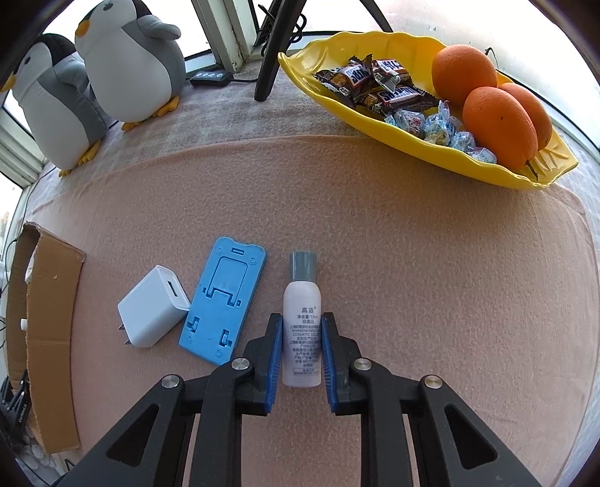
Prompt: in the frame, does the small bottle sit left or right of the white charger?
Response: Right.

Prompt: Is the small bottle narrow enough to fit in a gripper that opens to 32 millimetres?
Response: Yes.

